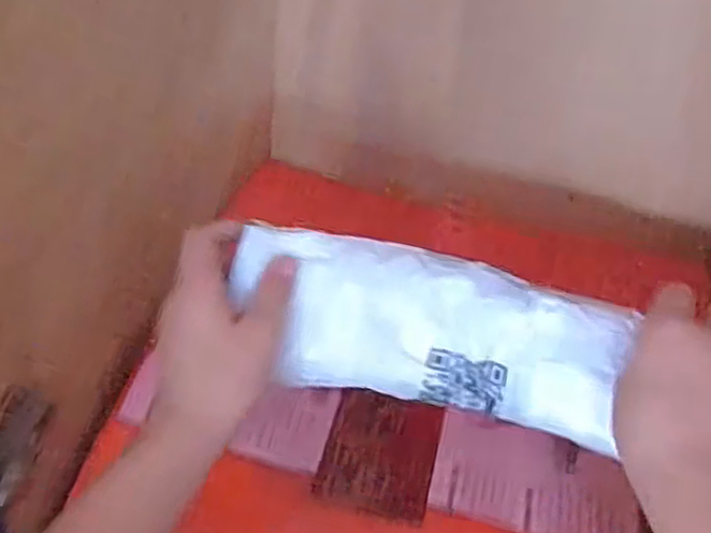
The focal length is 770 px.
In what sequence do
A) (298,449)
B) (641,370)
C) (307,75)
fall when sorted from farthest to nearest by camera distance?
(307,75) > (298,449) > (641,370)

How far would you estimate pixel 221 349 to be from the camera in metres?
0.337

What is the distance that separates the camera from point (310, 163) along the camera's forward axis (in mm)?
682

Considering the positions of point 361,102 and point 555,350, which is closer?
point 555,350

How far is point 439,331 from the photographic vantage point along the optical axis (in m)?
0.387

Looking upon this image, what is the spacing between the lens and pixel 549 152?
26.16 inches

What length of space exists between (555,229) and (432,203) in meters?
0.110

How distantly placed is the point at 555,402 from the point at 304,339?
130 mm

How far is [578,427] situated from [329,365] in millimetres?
128

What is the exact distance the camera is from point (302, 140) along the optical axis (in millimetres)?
676

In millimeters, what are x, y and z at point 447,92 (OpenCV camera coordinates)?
(81, -153, 666)

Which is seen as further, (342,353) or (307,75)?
(307,75)

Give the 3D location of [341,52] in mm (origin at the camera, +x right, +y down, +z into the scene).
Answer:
(-12, -187, 656)

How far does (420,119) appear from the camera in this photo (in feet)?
2.213

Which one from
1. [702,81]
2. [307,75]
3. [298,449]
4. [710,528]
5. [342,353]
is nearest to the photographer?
[710,528]

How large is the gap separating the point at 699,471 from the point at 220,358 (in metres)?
0.200

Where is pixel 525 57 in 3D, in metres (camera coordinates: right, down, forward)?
(0.147, -0.180, 0.649)

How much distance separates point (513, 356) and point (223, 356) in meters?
0.147

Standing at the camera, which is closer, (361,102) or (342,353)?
(342,353)

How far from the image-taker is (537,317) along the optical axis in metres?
0.385

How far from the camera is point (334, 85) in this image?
665mm

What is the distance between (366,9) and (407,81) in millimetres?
71

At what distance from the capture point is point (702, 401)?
322 millimetres
